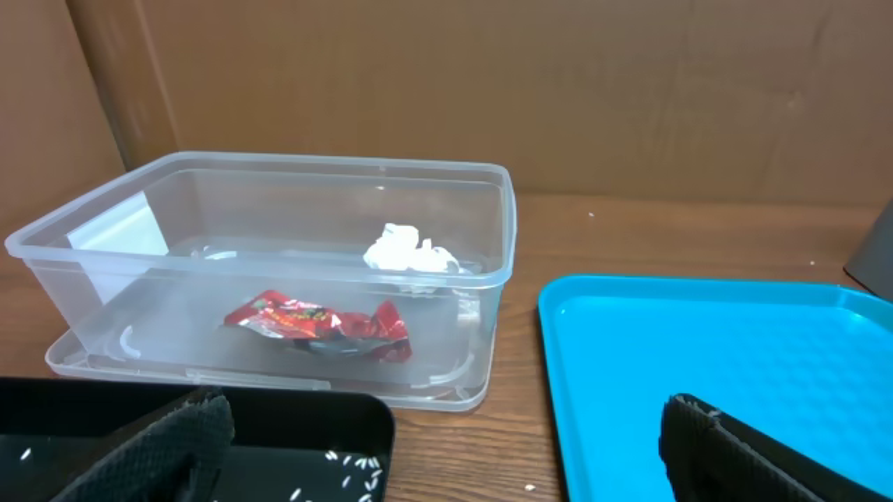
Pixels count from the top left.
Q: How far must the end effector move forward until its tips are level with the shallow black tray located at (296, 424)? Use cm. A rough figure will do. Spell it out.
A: Twelve centimetres
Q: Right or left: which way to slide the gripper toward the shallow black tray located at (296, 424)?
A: Left
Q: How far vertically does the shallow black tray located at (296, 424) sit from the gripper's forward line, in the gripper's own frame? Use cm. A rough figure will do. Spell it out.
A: Down: thirteen centimetres
